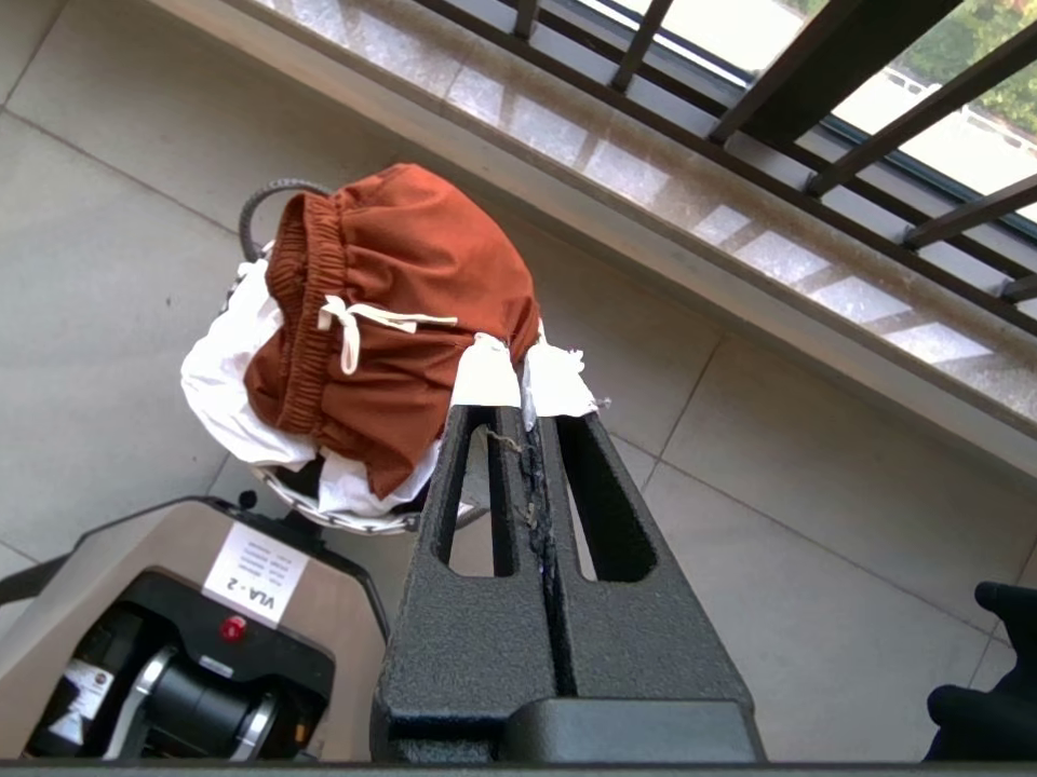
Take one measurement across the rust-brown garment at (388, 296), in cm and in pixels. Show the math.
True size ≈ 31.6 cm
Edge pixels: (267, 422), (476, 206)
Apparent size = √((476 − 267)² + (422 − 206)²) = 301 px
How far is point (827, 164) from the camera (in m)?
0.81
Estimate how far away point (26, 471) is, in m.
1.12
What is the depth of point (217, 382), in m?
0.76
